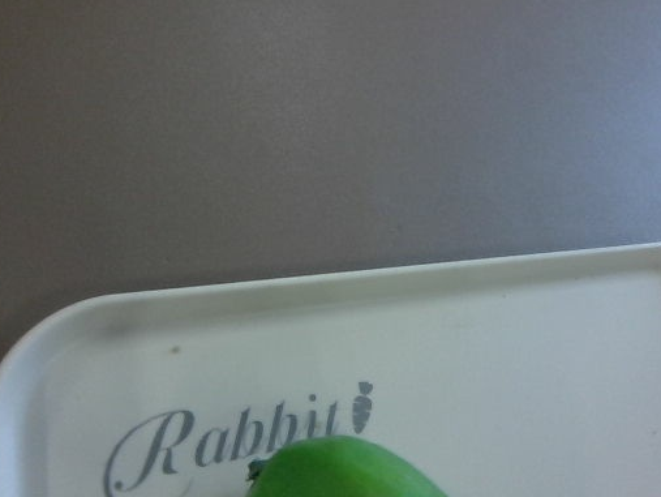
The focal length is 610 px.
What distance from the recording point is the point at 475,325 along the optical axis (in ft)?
0.780

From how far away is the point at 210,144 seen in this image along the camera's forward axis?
221 mm

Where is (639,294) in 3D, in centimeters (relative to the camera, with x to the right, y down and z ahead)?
(14.3, 2.1, 27.5)

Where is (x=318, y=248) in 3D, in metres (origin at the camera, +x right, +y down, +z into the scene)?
(-0.004, 0.000, 0.225)

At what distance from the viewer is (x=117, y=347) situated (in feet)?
0.620

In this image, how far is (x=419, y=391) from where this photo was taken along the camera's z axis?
0.221 metres

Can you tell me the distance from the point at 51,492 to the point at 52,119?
115 millimetres

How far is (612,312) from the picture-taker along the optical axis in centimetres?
26.6

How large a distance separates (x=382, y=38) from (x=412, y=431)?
0.541 ft

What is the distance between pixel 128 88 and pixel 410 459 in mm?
164

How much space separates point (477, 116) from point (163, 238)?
15.1 centimetres

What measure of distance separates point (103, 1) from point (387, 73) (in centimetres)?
11.5

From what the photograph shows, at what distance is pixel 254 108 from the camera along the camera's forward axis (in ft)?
0.762

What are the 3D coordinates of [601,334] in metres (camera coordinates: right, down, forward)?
(0.118, 0.037, 0.260)

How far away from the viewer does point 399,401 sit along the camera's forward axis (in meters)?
0.217

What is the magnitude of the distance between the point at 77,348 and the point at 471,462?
140mm

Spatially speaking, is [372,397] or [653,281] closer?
[372,397]

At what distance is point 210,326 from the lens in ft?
0.657

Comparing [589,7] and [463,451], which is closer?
[463,451]

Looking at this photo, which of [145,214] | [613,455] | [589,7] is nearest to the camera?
[145,214]

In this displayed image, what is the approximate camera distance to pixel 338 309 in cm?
21.8

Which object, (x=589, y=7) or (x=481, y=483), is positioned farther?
(x=589, y=7)

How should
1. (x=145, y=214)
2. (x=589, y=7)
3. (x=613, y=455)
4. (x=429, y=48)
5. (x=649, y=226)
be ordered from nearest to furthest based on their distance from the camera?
1. (x=145, y=214)
2. (x=613, y=455)
3. (x=429, y=48)
4. (x=649, y=226)
5. (x=589, y=7)
